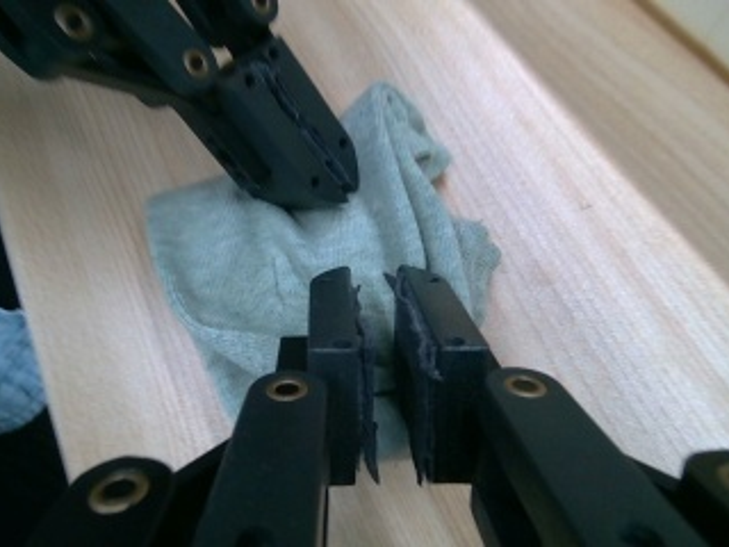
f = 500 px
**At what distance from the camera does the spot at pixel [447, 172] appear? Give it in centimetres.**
15.1

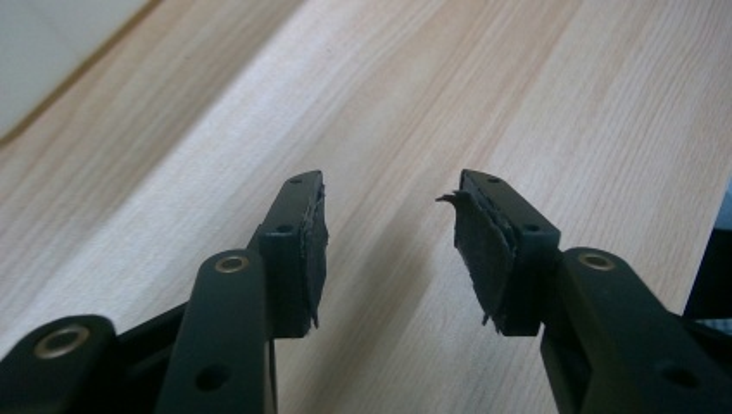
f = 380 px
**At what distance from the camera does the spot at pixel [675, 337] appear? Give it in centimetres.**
5.4

